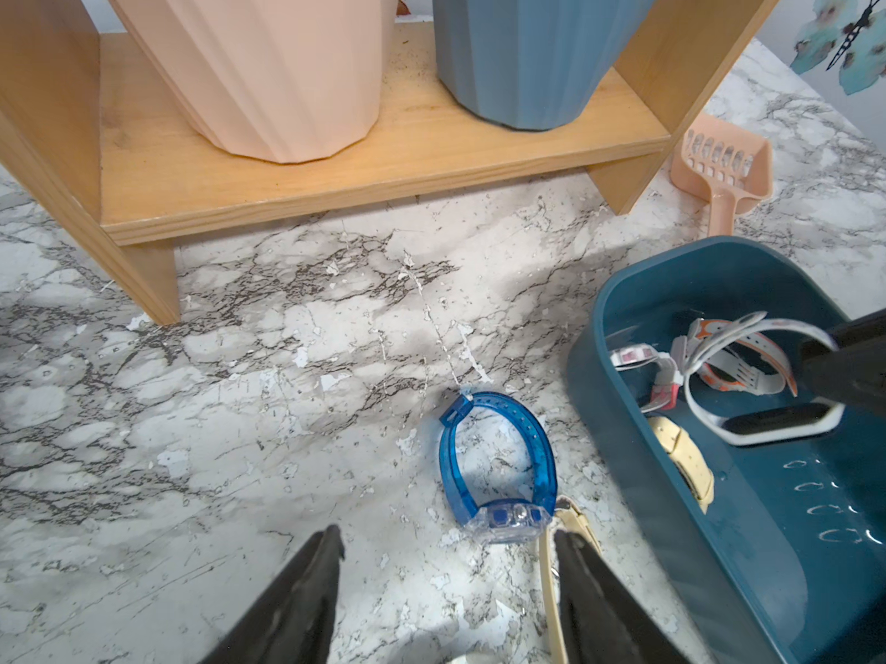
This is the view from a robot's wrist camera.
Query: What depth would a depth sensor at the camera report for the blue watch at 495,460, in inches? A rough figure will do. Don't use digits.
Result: Nine inches.
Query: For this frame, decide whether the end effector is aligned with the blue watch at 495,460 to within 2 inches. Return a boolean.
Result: False
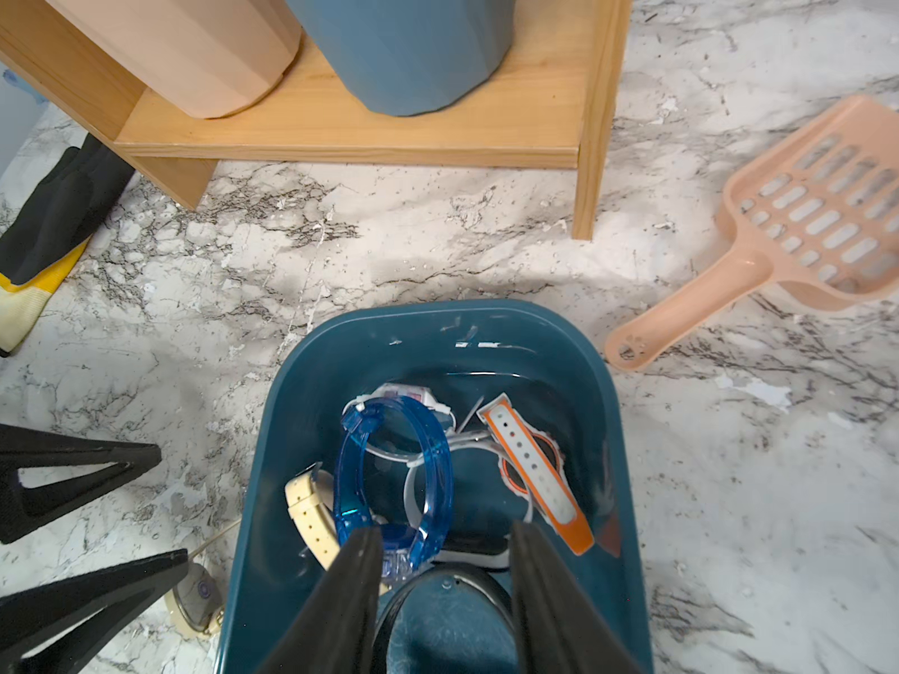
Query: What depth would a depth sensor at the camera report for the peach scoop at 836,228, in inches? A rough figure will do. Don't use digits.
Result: Eight inches.
